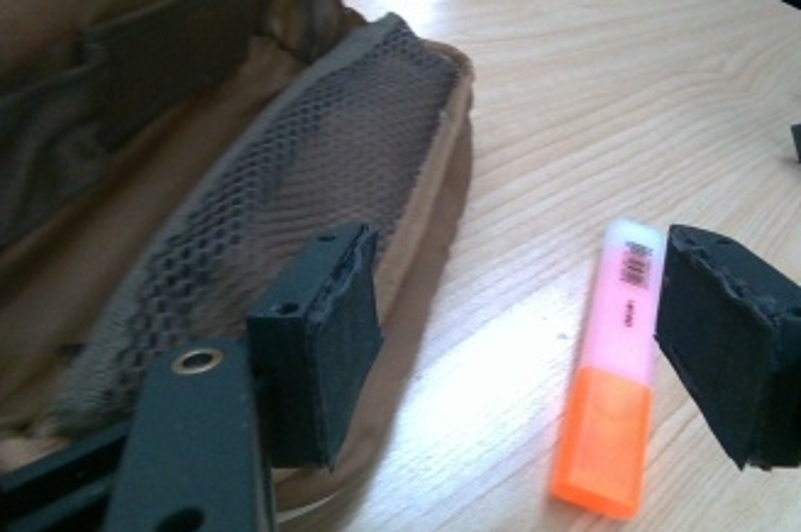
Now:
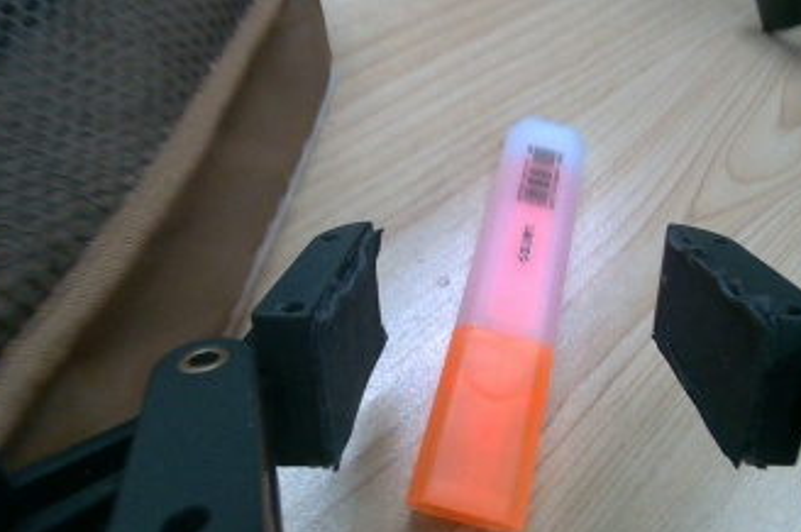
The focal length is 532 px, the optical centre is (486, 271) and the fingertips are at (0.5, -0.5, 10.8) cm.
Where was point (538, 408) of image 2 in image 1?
[644, 428]
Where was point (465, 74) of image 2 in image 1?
[568, 180]
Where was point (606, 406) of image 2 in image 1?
[685, 440]
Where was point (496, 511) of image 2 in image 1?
[620, 495]
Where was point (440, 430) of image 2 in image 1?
[576, 437]
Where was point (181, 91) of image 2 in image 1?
[404, 185]
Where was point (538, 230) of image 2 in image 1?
[637, 303]
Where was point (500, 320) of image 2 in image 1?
[613, 365]
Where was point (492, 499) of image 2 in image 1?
[616, 486]
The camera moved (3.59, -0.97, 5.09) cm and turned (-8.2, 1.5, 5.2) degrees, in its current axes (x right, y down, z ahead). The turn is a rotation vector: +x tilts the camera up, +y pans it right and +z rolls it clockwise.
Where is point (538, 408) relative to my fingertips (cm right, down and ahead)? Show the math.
In image 1: (644, 428)
Lens distortion: small
With the camera's turn undone = (644, 428) rotated by (8.2, -1.5, -5.2) degrees = (634, 334)
Parallax in x = 634 - 538 = 96 px
Pixels from centre = 634 - 486 = 148 px
Depth = (focal length · move right - pixels from centre · move ahead) / parallax = (532 · 3.59 - 148 · 5.09) / 96 = (1909.88 - 753.32) / 96 = 1156.56 / 96 = 12.0 cm
Right of the camera = (x - centre x) · depth / focal length = (538 - 486) · 12.0 / 532 = 1.2 cm
Down from the camera = (y - centre y) · depth / focal length = (408 - 271) · 12.0 / 532 = 3.1 cm
From the fingertips = (right, down, depth) - fingertips = (1.2, 3.1, 12.0) - (0.5, -0.5, 10.8) = (0.7, 3.6, 1.2) cm
Between the fingers? no
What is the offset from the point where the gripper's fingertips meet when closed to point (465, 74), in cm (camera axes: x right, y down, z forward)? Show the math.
In image 1: (568, 180)
Lens distortion: small
With the camera's turn undone = (568, 180) rotated by (8.2, -1.5, -5.2) degrees = (544, 93)
Parallax in x = 544 - 465 = 79 px
Pixels from centre = 544 - 486 = 58 px
Depth = (focal length · move right - pixels from centre · move ahead) / parallax = (532 · 3.59 - 58 · 5.09) / 79 = (1909.88 - 295.22) / 79 = 1614.66 / 79 = 20.4 cm
Right of the camera = (x - centre x) · depth / focal length = (465 - 486) · 20.4 / 532 = -0.8 cm
Down from the camera = (y - centre y) · depth / focal length = (74 - 271) · 20.4 / 532 = -7.6 cm
From the fingertips = (right, down, depth) - fingertips = (-0.8, -7.6, 20.4) - (0.5, -0.5, 10.8) = (-1.3, -7.1, 9.6) cm
Between the fingers? no
